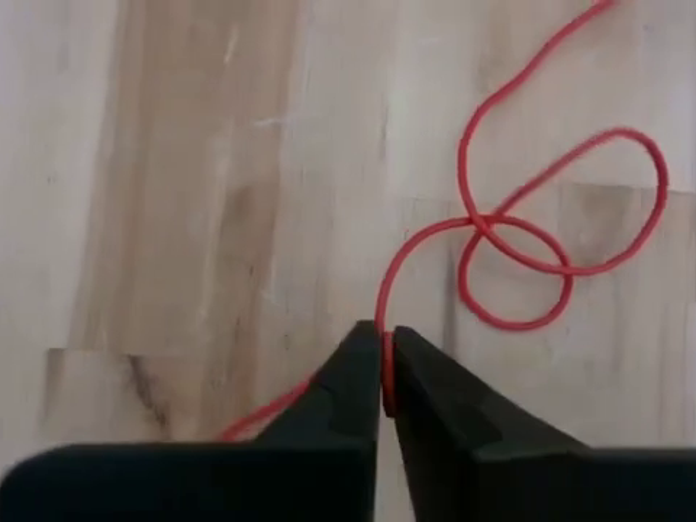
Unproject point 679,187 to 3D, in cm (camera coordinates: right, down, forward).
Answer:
(9.5, -2.1, 13.5)

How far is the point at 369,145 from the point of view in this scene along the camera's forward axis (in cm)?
13.4

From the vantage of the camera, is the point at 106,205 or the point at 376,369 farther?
the point at 106,205

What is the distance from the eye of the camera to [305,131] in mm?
135

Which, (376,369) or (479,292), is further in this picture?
(479,292)

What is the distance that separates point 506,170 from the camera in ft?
0.441

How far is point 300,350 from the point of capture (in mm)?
127

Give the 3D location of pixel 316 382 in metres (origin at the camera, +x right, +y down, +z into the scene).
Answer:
(-0.005, 0.020, 0.076)

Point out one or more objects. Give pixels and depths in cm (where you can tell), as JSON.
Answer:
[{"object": "wooden table", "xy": [50, 218], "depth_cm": 13.0}, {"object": "red cord", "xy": [386, 326]}]

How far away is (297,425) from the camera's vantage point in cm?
6.2

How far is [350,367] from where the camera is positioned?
0.081m

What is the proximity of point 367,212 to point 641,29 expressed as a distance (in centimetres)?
9.9

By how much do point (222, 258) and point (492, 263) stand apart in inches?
2.95

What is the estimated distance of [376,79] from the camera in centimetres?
13.7

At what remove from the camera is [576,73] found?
13.8cm

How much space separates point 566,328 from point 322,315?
0.221 ft

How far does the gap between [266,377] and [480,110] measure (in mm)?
97
